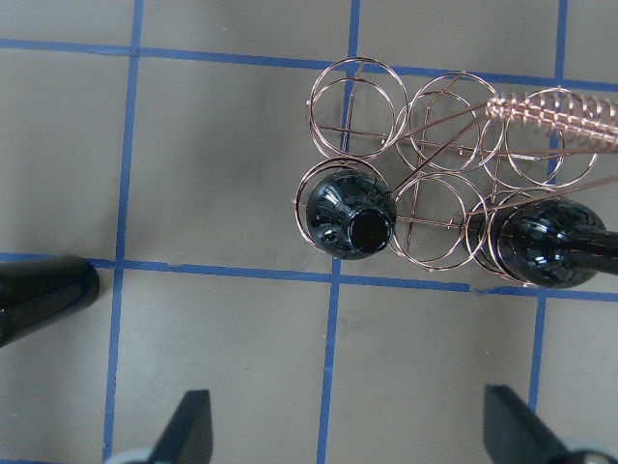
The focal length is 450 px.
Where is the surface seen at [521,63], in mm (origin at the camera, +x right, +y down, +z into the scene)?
(237, -190, 505)

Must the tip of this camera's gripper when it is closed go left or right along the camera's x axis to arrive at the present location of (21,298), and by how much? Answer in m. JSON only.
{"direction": "left", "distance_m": 0.253}

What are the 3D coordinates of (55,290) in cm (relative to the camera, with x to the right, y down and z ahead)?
(-24.1, 5.5, 42.3)

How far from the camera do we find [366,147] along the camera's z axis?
507 mm

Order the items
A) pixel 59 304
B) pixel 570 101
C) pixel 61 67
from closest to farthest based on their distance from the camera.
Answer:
pixel 570 101, pixel 59 304, pixel 61 67

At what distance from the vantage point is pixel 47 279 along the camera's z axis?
0.42m

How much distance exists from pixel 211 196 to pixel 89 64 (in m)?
0.20

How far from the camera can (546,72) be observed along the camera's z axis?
19.89 inches

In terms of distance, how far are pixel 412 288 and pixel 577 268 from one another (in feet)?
0.68

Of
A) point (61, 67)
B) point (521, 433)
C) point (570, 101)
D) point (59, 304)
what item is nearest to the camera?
point (521, 433)

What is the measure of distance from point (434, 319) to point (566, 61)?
0.33 meters

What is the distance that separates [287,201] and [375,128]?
129 millimetres

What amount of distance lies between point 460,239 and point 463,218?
0.02m

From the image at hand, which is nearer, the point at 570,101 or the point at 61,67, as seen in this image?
the point at 570,101

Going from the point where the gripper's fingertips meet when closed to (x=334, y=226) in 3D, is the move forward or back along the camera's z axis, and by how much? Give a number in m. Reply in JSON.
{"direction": "forward", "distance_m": 0.170}

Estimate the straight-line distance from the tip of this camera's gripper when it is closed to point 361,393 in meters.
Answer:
0.38

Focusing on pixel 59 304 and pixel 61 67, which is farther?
pixel 61 67

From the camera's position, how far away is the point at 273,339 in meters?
0.51

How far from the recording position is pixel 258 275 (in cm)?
51.0

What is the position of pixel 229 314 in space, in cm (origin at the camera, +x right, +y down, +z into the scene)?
(-9.3, 9.4, 51.0)

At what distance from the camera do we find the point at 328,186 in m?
0.35

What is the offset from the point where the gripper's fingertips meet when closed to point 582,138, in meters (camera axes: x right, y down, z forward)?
(0.105, -0.098, 0.031)

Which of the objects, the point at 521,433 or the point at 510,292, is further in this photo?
the point at 510,292

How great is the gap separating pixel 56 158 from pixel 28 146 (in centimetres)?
3.4

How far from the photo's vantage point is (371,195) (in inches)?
13.08

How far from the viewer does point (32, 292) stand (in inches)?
15.32

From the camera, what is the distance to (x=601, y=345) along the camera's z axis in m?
0.52
